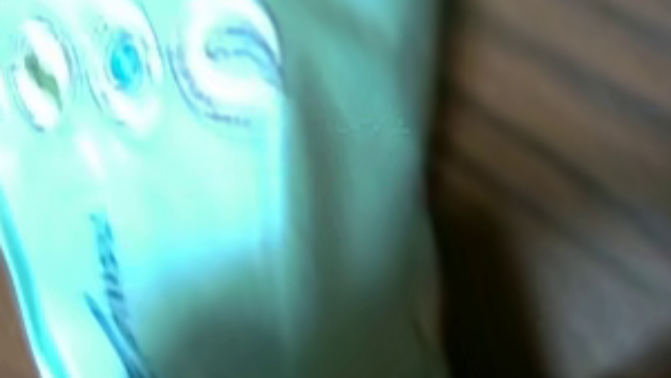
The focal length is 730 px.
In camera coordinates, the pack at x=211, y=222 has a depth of seventy-three millimetres.
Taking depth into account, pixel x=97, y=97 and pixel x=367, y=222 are thirty-one millimetres apart.
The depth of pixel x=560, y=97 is seventy millimetres.
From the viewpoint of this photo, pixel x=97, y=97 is seventy-five millimetres away.
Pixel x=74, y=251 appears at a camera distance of eighty-four millimetres.
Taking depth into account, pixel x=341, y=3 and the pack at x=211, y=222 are twenty-five millimetres apart.
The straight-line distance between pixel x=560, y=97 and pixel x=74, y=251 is fifty-six millimetres.
